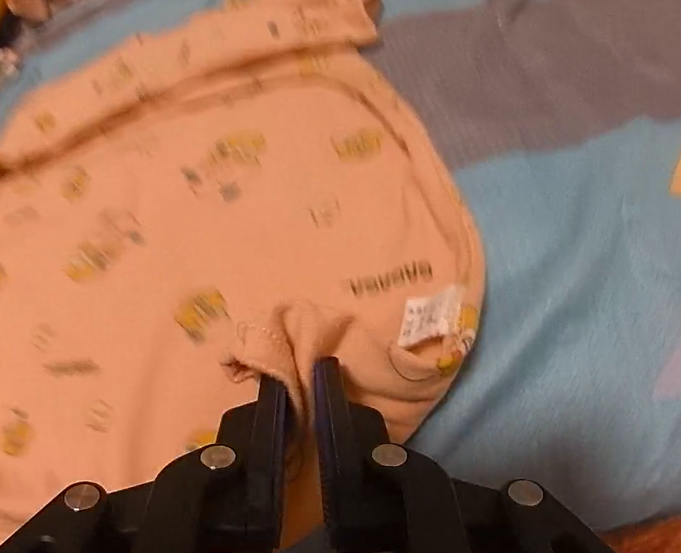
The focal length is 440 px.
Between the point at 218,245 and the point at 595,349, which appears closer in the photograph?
the point at 595,349

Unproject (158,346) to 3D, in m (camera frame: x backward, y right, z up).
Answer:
(-0.168, -0.073, -0.029)

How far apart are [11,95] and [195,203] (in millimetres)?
434

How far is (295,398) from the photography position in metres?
0.11

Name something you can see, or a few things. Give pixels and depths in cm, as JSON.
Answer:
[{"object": "peach garment", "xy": [186, 225], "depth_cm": 20.0}, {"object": "blue bedspread", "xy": [625, 232], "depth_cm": 14.9}, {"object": "white label", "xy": [427, 315], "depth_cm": 14.5}]

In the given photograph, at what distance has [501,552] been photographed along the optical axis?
6.3cm

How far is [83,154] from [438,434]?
279 millimetres

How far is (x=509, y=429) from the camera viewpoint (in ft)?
0.42

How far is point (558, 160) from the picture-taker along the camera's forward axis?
175mm

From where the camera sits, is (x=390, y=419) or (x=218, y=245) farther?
(x=218, y=245)

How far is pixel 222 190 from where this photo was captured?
208 mm

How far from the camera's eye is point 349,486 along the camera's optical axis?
0.244 ft

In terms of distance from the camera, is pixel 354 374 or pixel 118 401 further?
pixel 118 401

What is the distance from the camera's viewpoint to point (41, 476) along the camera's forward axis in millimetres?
147

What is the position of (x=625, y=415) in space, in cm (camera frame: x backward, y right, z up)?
(-12.3, 9.8, -4.7)

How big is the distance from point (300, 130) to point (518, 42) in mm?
148

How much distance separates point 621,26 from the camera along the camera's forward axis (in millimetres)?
224

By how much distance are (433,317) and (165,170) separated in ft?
0.55
